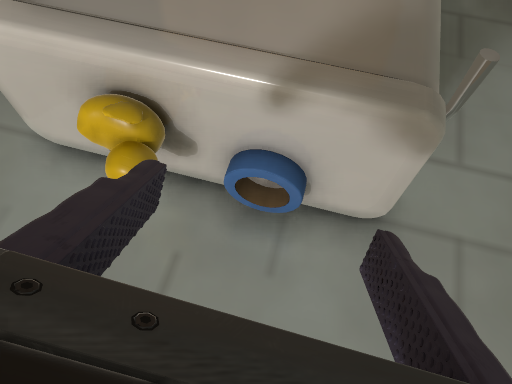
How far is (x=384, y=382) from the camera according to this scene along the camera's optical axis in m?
0.07

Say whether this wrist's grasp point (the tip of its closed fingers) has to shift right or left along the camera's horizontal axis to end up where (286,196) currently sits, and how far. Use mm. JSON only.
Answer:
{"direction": "right", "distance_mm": 26}

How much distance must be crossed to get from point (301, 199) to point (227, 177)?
0.07 m

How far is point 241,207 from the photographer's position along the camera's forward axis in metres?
0.44

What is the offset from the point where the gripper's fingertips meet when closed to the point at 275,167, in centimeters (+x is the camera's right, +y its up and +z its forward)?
(1.3, 3.5, 15.8)

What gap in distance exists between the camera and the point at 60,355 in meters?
0.06

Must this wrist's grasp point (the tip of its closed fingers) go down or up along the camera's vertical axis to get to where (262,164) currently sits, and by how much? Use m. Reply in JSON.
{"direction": "up", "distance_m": 0.038}

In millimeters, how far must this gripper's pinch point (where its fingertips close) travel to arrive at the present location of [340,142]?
155

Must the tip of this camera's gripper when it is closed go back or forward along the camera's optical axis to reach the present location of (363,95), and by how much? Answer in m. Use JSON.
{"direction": "forward", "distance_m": 0.092}

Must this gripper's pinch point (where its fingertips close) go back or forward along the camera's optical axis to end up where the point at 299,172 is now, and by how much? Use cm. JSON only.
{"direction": "forward", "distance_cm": 17.2}

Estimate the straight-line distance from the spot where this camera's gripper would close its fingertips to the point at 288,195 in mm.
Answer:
204

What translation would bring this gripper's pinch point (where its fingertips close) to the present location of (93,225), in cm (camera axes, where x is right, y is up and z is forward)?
(-5.2, 0.3, -7.5)

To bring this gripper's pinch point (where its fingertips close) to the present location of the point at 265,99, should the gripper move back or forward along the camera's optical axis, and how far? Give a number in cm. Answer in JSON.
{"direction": "forward", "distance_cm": 11.1}

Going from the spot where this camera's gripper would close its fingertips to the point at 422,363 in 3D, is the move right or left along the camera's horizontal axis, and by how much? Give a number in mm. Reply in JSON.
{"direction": "right", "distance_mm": 46}

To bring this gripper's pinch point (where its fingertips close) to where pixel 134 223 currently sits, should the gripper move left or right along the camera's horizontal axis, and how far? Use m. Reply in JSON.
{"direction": "left", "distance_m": 0.052}

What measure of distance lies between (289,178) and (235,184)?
6.1cm

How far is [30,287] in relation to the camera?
0.211ft

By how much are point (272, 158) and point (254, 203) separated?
0.07 metres

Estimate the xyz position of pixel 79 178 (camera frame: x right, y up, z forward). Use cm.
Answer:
(-20.9, 1.6, 45.4)

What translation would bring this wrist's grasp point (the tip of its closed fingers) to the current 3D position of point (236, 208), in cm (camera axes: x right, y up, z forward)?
(-2.7, -0.6, 25.4)
